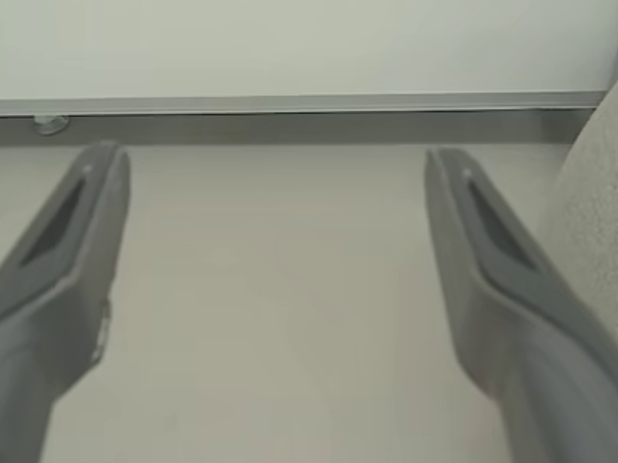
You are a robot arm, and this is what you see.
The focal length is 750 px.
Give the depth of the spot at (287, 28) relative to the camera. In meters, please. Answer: 0.617m.
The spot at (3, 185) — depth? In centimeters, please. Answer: 71.9cm.
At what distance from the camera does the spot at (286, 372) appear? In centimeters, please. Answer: 58.6cm.
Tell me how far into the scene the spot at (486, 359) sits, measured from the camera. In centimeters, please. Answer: 9.1cm.
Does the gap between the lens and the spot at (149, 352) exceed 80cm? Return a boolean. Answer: False
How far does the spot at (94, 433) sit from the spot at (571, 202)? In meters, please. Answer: 0.371m.
